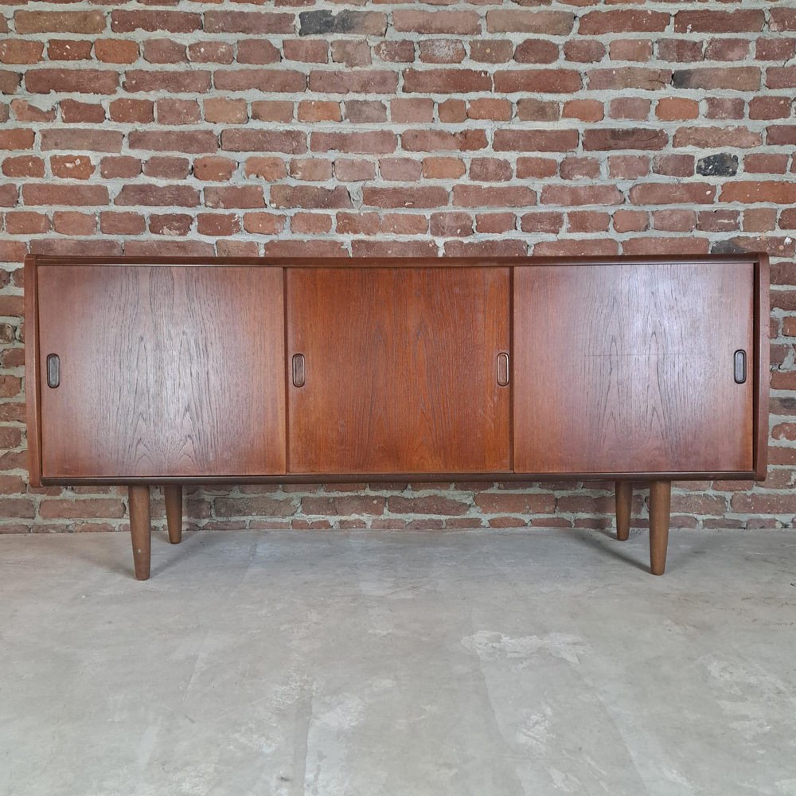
how far away is the dark brick at <342, 23> from the camera in this shot
In meters, please.
Answer: 2.47
how far away is the teak sideboard at <398, 372> from the camera in this shot
In meters, please.
Answer: 2.10
how far away is the wood grain panel at <162, 370> from the camera in this shot
In meters, please.
Answer: 2.07
how far away is the single brick at <72, 81> from the camera in this shot
In meters, please.
Answer: 2.46
